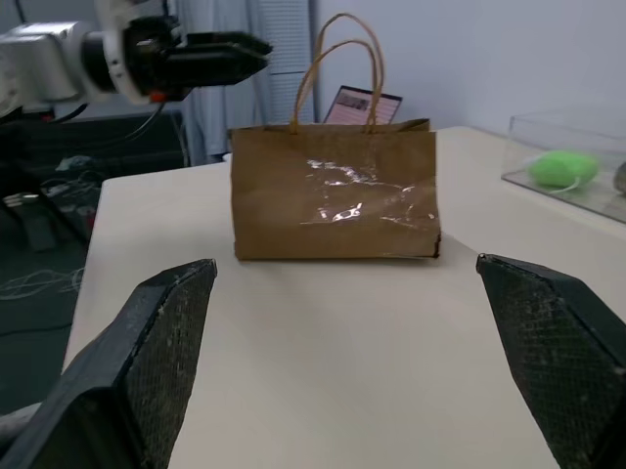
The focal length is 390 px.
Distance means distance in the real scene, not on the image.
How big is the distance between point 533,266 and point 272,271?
1.030 feet

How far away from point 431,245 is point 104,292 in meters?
0.319

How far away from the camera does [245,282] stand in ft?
1.205

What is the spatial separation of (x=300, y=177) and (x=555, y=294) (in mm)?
337

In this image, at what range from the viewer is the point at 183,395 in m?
0.078

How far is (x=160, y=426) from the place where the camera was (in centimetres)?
6.8

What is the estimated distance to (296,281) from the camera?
1.208 ft

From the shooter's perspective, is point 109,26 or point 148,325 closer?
point 148,325

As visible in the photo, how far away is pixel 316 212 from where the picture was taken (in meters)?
0.394

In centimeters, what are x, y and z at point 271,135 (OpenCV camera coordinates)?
(-3.8, -10.4, 39.5)

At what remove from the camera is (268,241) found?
40.2 centimetres

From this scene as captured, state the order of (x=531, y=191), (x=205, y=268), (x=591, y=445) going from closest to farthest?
1. (x=591, y=445)
2. (x=205, y=268)
3. (x=531, y=191)

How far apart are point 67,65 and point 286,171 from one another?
211 millimetres

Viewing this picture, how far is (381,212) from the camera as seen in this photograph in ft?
1.268

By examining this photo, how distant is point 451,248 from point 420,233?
0.062 metres

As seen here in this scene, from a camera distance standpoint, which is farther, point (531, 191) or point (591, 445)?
point (531, 191)

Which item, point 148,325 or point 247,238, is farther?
point 247,238

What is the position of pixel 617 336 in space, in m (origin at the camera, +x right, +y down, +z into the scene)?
(0.050, 0.016, 0.062)

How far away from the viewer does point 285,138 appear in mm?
395

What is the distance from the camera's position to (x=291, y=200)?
15.63 inches

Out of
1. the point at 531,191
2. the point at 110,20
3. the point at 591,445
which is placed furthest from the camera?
the point at 531,191

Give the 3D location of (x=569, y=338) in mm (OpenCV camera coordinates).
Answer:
(46, 18, 67)

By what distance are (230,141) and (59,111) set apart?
15.5 centimetres
